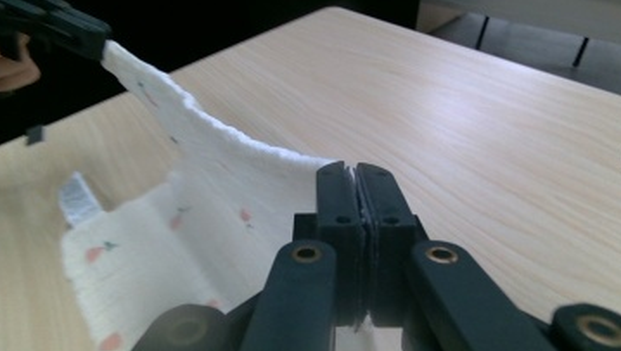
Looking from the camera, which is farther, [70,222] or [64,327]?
[70,222]

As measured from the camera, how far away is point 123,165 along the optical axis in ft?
1.40

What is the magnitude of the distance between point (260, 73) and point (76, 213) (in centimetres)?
29.2

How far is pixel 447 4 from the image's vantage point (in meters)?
1.57

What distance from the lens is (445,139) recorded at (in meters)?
0.37

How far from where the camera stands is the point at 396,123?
0.40 metres

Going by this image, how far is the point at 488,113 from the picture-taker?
0.39 metres

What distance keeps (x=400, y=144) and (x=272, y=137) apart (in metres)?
0.14

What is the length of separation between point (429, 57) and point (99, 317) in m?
0.47

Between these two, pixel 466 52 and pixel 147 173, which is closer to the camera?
pixel 147 173

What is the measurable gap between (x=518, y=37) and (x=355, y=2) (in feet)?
3.33

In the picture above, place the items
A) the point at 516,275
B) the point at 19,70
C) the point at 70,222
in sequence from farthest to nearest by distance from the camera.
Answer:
the point at 70,222 → the point at 19,70 → the point at 516,275

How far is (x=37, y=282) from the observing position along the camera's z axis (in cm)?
32.3

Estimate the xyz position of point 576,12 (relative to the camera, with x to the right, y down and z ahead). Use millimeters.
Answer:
(891, -544, 1223)

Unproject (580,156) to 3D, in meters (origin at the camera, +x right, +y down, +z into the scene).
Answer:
(0.241, -0.017, 0.328)

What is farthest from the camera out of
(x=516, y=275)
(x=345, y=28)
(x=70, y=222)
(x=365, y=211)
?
(x=345, y=28)

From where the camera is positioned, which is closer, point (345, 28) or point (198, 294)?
point (198, 294)

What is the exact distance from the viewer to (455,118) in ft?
1.30

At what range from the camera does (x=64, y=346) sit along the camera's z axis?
0.27 meters

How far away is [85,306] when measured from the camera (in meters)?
0.29

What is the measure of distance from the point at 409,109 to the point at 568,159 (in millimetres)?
162

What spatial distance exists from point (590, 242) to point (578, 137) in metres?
0.13

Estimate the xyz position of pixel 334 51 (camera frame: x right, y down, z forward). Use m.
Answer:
(0.037, -0.186, 0.558)
